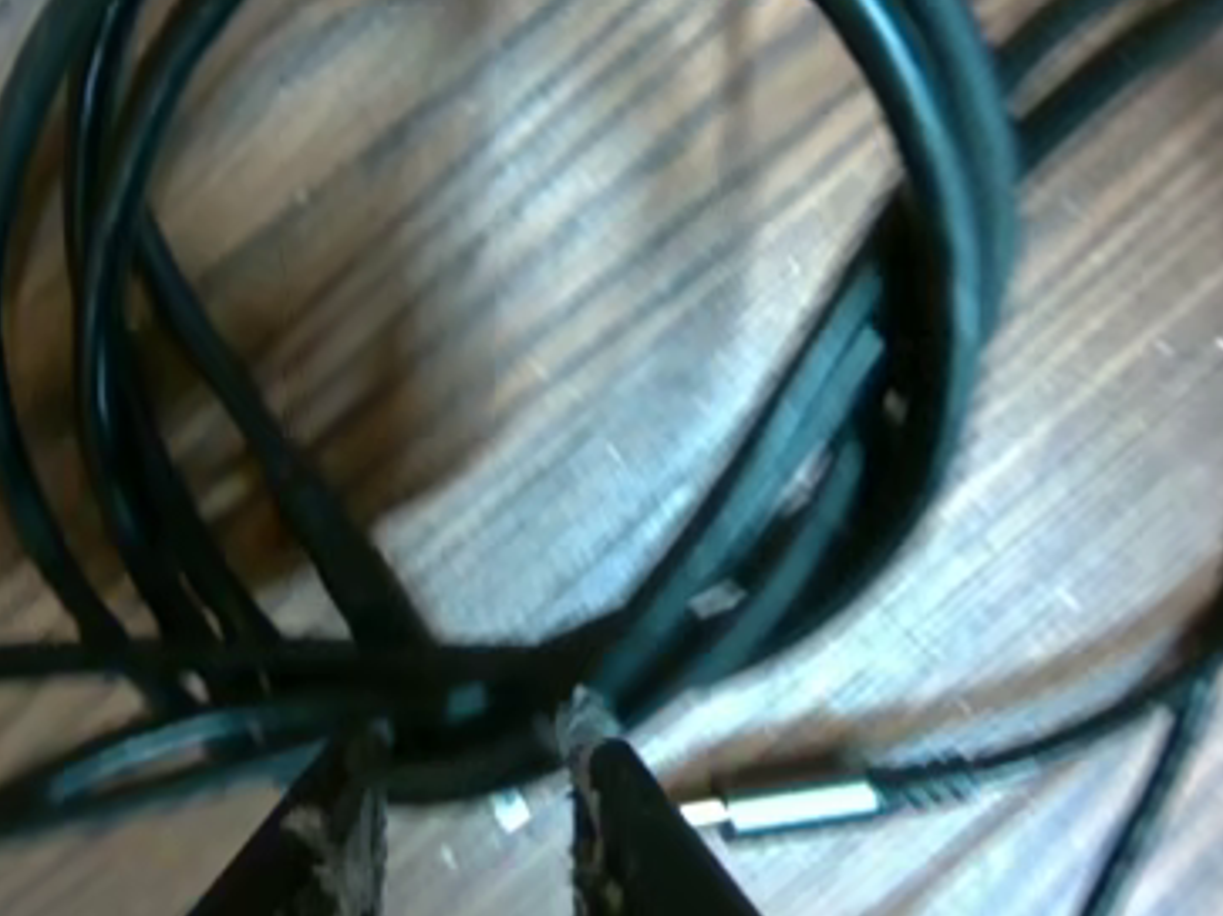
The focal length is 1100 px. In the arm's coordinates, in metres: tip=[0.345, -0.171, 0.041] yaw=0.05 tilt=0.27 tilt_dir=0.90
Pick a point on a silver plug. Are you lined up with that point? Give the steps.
Silver plug: pixel (786, 799)
Going straight down, the gripper lands at: (425, 574)
Error right in the image ≈ 0.053 m
Error up in the image ≈ -0.040 m
Image right, in the arm's axes = (cos(yaw), sin(yaw)) = (cos(0.05), sin(0.05)) = (0.999, 0.050)
Image up, in the arm's axes = (-sin(yaw), cos(yaw)) = (-0.050, 0.999)
Move = error right × image right + error up × image up = 0.053 × (0.999, 0.050) + (-0.040) × (-0.050, 0.999) = (0.055, -0.037) m
New position = tip + move = (0.345, -0.171) + (0.055, -0.037) = (0.400, -0.208) m
Length of the move = √(0.055² + (-0.037)²) = 0.066 m
Lined up (within 0.02 m)? 0.066 ≥ 0.02, so no
